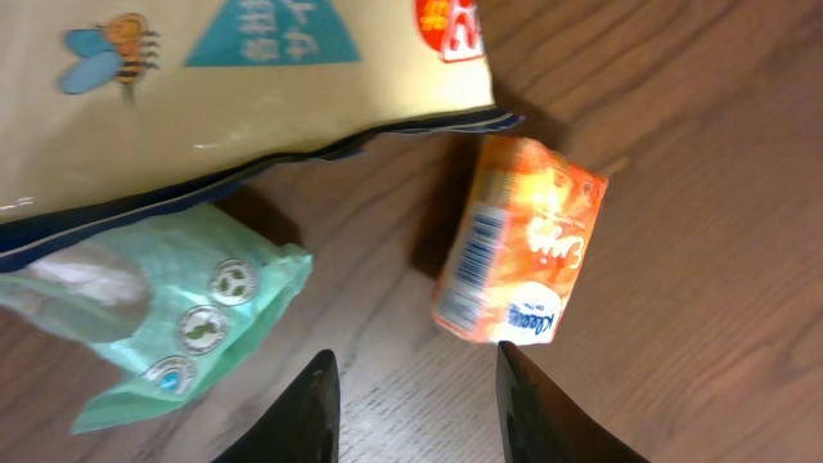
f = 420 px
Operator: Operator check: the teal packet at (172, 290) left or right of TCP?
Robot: Going by the photo, left.
